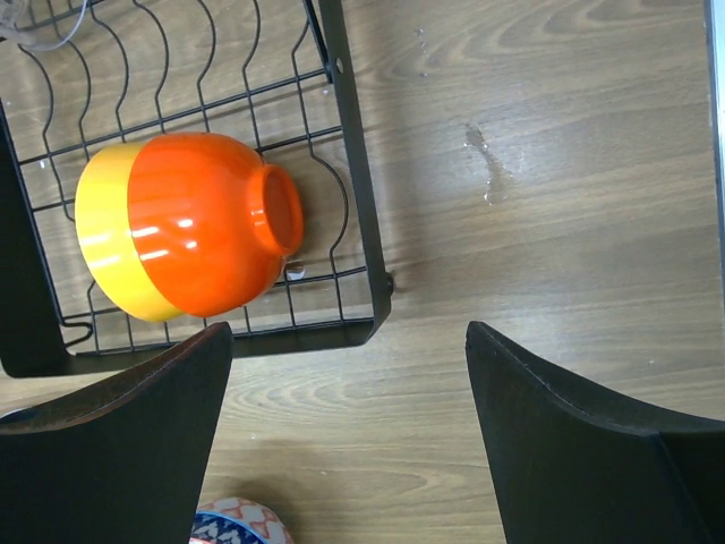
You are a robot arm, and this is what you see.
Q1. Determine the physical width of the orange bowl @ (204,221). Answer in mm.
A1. 94mm

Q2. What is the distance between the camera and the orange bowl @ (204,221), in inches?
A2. The orange bowl @ (204,221) sits about 8.7in away.

